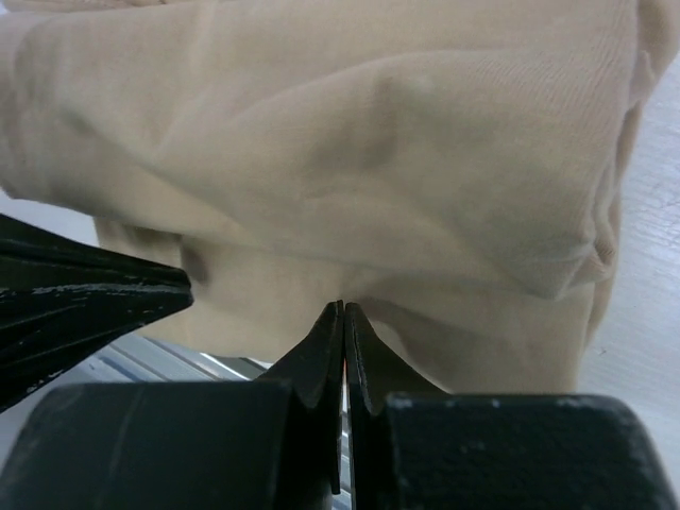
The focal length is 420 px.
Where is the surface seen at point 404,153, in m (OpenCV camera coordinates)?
(0.013, -0.026, 0.099)

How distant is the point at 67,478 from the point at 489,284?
0.10 metres

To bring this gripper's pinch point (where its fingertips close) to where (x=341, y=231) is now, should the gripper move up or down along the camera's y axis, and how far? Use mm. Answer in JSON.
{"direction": "up", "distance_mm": 26}

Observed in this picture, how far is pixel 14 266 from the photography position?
11.7cm

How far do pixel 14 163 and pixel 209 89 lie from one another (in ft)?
0.32

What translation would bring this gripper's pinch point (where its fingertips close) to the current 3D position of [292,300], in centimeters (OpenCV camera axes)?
(-2.0, -0.3, 0.8)

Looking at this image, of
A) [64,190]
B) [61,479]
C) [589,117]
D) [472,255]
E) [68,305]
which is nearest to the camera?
[61,479]

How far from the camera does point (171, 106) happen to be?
0.401 feet

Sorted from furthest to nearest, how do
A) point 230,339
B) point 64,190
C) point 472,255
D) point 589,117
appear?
point 230,339 > point 64,190 > point 472,255 > point 589,117

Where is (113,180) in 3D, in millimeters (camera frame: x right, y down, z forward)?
(-83, -29, 146)

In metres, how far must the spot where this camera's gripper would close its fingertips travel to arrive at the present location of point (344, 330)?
0.03

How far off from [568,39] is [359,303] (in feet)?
0.31

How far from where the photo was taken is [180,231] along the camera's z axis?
150 millimetres

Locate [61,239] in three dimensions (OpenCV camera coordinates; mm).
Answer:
(-92, -7, 133)

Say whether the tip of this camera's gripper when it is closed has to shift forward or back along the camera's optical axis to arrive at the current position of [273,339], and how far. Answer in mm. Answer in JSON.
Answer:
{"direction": "forward", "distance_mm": 22}

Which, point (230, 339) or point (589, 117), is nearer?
point (589, 117)

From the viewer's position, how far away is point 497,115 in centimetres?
8.6

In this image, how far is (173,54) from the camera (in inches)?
4.83

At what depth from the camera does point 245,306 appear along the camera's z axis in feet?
0.55

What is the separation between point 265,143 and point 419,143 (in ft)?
0.13

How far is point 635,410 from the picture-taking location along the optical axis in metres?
0.15

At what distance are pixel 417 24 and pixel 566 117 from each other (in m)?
0.04

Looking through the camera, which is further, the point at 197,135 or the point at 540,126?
the point at 197,135

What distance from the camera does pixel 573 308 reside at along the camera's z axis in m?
0.12

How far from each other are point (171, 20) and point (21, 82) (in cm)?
6.5

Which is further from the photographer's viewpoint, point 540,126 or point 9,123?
point 9,123

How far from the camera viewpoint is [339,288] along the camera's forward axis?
146 millimetres
